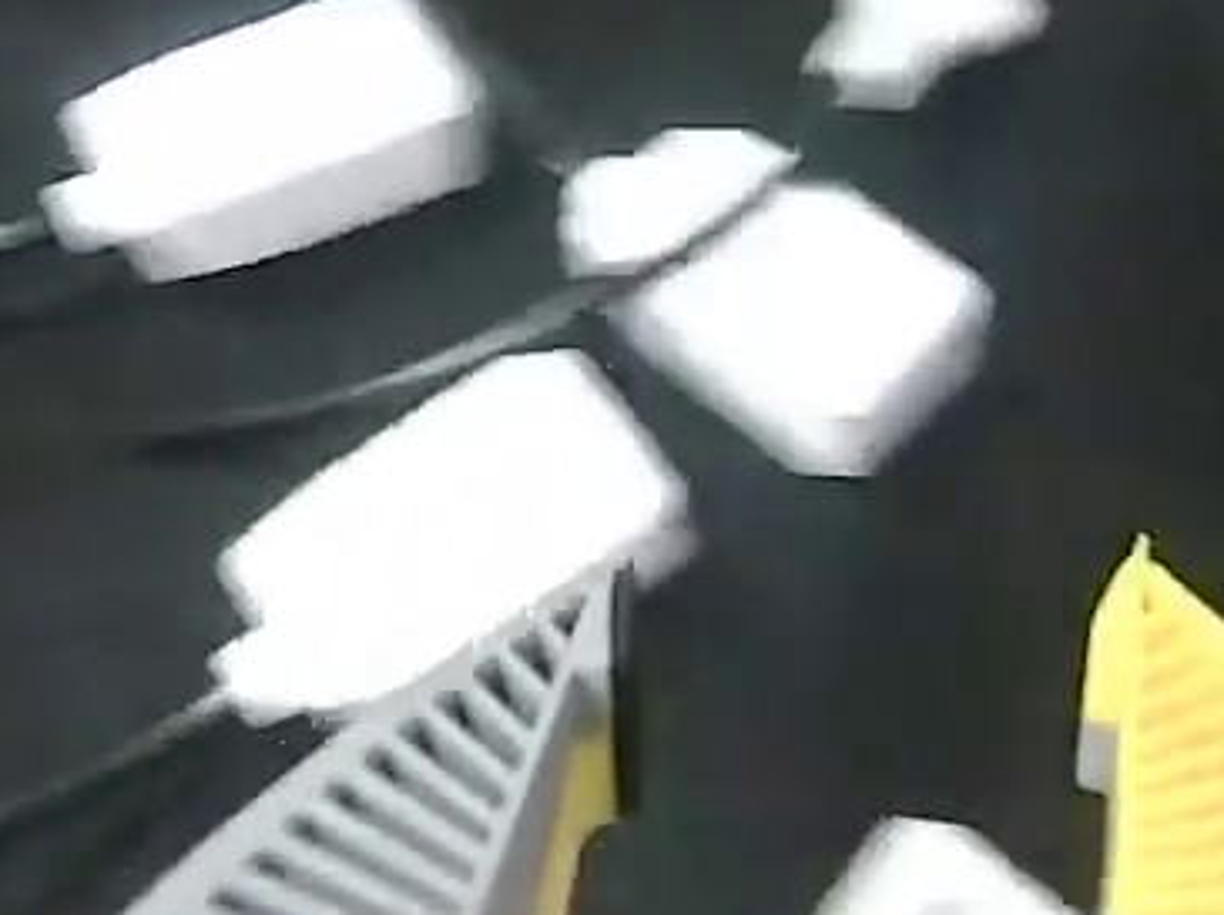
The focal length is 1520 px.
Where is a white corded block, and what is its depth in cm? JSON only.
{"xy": [290, 132], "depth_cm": 23.2}
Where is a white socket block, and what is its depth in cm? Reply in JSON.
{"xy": [521, 484], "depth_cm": 20.0}
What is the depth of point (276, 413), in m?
0.228
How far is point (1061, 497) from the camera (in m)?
0.218
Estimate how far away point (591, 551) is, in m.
0.196
